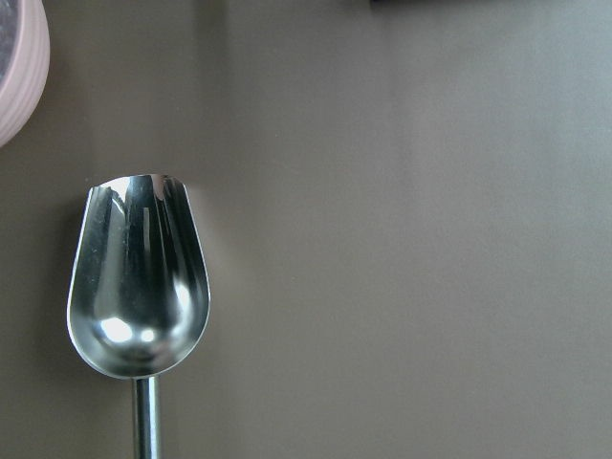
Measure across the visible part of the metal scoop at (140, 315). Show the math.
True size ≈ 9.6 cm
Opposite edges: (68, 304), (204, 325)
Size in pixels = √((204 - 68)² + (325 - 304)²) = 138 px
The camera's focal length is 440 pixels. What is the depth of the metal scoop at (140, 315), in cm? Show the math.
Distance from the camera = focal length · true size / size in pixels = 440 · 9.6 / 138 = 30.6 cm
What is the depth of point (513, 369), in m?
0.369
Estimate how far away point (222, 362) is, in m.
0.353
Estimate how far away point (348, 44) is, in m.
0.363
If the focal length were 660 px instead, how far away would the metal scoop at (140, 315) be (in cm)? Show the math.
Distance from the camera = focal length · true size / size in pixels = 660 · 9.6 / 138 = 45.9 cm
